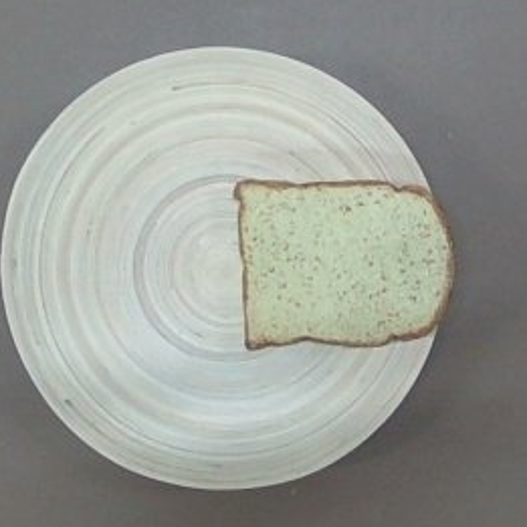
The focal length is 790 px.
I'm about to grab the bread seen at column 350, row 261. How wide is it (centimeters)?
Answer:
14.0 cm.
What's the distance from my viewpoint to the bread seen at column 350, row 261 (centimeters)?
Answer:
51.4 cm.
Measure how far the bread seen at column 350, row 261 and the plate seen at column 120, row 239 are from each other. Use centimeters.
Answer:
16.1 cm.
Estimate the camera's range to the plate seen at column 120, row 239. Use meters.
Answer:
0.543 m.
